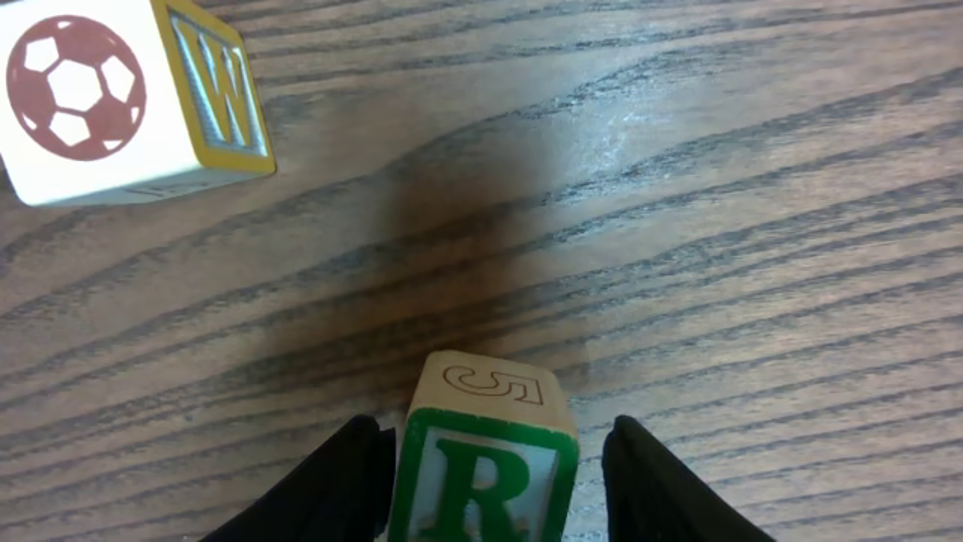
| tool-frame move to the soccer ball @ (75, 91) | left by 62 mm, up by 64 mm, forward by 8 mm |
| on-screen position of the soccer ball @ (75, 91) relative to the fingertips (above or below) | above |
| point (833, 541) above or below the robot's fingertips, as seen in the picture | below |
